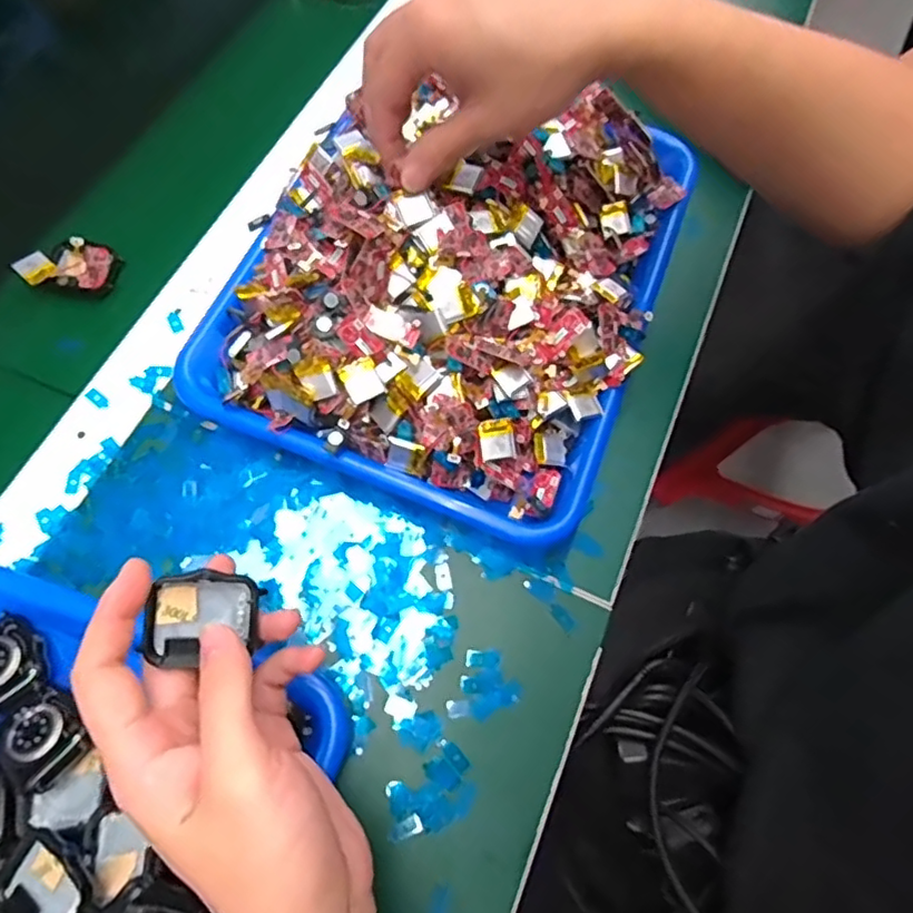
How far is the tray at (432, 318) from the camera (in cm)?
39.3
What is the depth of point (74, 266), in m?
0.403
